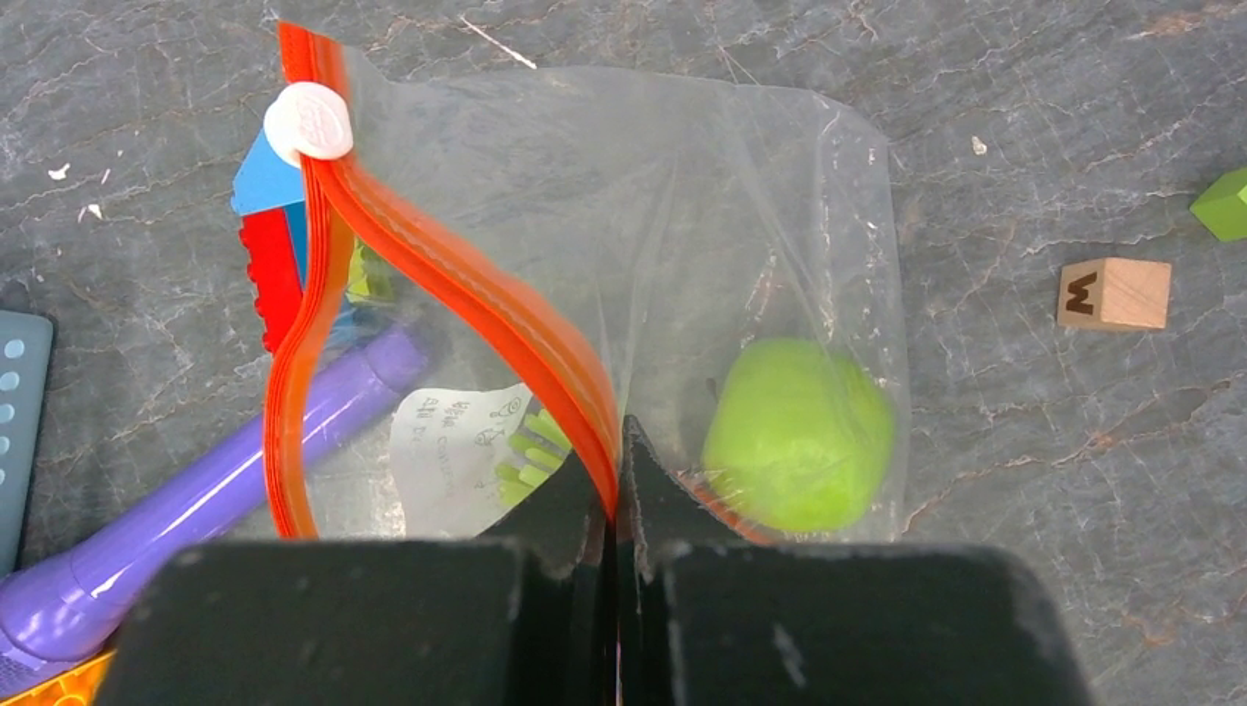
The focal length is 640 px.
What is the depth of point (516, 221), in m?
0.308
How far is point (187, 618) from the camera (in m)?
0.032
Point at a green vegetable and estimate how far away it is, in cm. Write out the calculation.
Pixel: (803, 427)
Edges: (772, 528), (829, 356)
Apparent size = √((829 − 772)² + (528 − 356)²) = 181 px
Real size ≈ 8.5 cm
Distance from the camera = focal length × real size ÷ apparent size = 640 × 8.5 ÷ 181 = 30.1 cm
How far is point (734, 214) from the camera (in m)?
0.311
